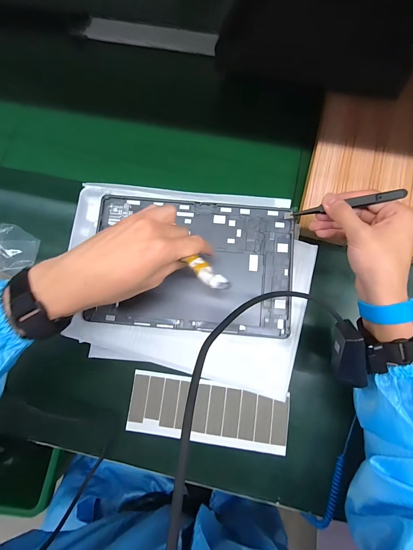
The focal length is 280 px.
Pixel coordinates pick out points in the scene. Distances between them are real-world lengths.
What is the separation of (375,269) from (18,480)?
0.83 metres

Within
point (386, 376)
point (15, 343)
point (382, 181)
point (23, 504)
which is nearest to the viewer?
point (15, 343)

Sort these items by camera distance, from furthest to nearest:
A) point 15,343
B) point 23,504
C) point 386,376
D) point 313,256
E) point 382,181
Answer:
point 23,504, point 382,181, point 313,256, point 386,376, point 15,343

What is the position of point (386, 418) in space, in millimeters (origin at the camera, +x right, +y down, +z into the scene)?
(185, 148, 285)

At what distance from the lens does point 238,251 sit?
0.36 meters

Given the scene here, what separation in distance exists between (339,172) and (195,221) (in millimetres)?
237

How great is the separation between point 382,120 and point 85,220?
46.9 cm

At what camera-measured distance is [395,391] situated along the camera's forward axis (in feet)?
0.93

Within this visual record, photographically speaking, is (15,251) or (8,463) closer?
(15,251)

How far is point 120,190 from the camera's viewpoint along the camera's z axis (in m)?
0.38

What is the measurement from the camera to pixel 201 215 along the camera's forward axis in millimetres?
369

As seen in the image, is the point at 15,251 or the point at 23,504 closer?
the point at 15,251

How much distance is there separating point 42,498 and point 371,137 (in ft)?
2.72

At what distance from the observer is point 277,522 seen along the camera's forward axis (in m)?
0.47

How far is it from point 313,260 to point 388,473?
24.3cm

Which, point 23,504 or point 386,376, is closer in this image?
point 386,376

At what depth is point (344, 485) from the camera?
1.143 ft

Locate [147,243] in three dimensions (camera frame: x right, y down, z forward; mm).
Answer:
(-50, -27, 236)

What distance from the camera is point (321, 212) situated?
0.31 m

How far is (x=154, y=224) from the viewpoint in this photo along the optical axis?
242 mm

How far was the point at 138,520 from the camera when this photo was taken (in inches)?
14.54

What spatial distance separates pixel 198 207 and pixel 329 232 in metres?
0.17

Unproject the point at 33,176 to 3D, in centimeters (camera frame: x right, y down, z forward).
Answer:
(-31.1, -17.8, 49.7)
